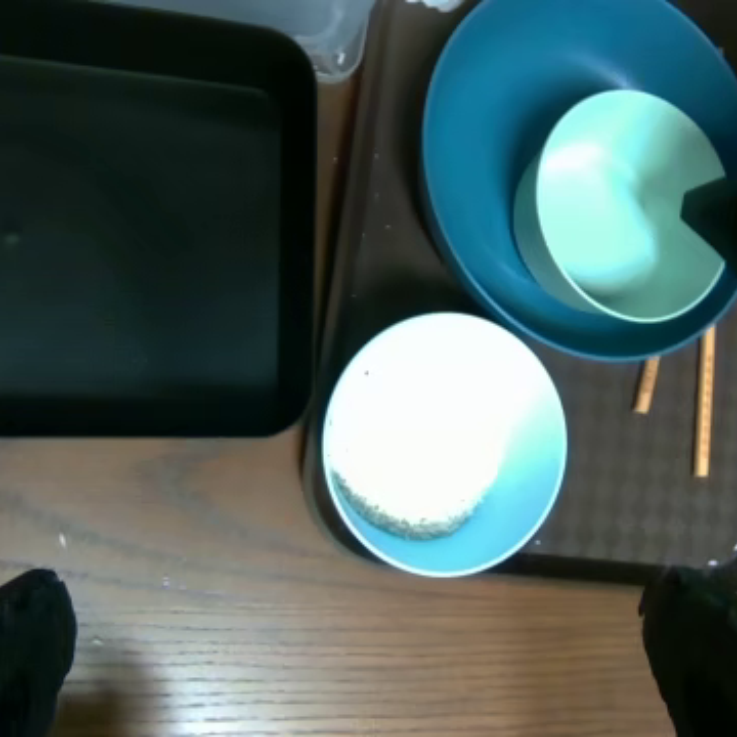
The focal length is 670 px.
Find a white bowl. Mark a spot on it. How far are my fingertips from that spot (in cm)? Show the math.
Where the fingertips would meet: pixel (348, 604), depth ≈ 9.5 cm
White bowl: pixel (625, 265), depth ≈ 37.7 cm
Forward = object depth - fingertip depth = 37.7 - 9.5 = 28.2 cm
Right of the fingertips ≈ 15.4 cm
Down from the fingertips ≈ -9.3 cm
Straight-line distance = √(forward² + right² + down²) = √(28.2² + 15.4² + (-9.3)²) = 33.4 cm
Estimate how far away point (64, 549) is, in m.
0.299
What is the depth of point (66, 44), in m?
0.301
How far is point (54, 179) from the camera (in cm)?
30.7
